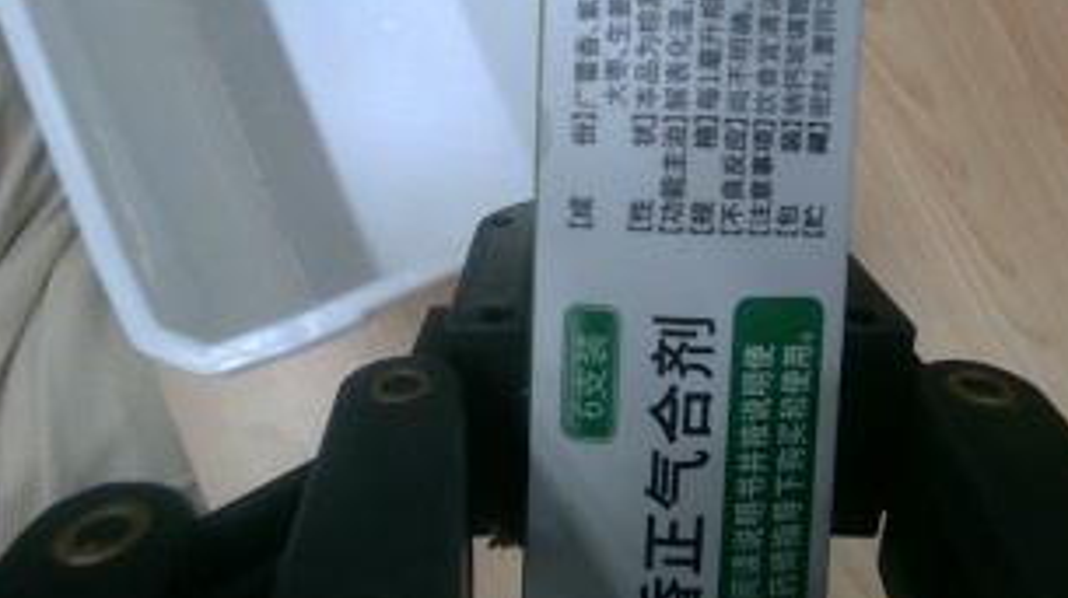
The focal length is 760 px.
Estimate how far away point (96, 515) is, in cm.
6.0
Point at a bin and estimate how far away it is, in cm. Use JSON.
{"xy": [267, 92], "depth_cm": 31.7}
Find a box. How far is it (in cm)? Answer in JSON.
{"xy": [695, 75], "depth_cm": 7.0}
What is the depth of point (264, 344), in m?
0.193
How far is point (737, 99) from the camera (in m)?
0.070
